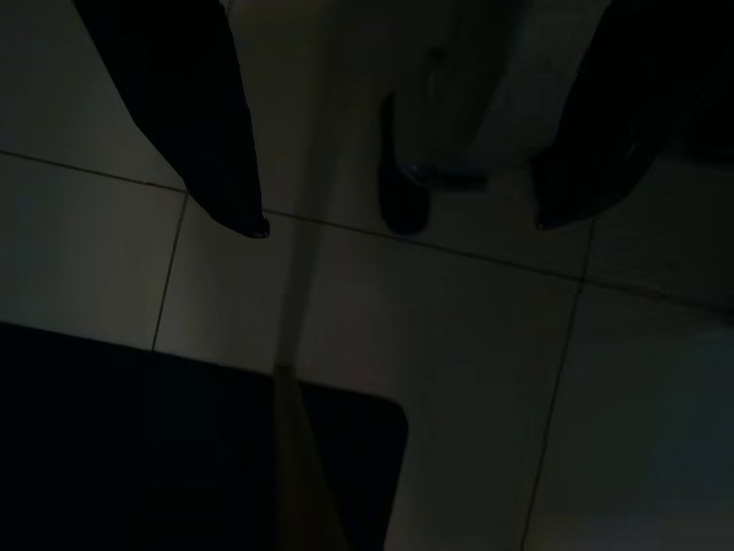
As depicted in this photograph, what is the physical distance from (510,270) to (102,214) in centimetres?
59.3

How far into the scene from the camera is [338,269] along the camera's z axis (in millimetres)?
660

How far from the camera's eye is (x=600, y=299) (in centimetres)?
67.3

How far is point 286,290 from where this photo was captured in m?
0.660

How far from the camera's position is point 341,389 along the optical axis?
2.190 feet

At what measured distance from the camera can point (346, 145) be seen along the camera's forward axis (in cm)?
64.7

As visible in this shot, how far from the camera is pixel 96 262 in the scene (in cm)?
65.2

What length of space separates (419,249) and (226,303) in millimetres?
287

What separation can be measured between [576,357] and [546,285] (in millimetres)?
118

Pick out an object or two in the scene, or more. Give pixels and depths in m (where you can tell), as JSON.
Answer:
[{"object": "worktop leg", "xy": [301, 460], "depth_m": 0.416}, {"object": "tiled floor", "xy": [459, 380]}]

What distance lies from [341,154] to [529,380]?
0.429m

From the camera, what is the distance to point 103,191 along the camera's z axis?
0.650 meters

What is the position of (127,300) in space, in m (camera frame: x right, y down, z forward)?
(-0.344, 0.020, 0.655)

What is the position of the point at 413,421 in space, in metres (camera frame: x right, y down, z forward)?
(0.067, 0.200, 0.677)

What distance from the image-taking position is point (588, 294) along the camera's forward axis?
67.2 centimetres
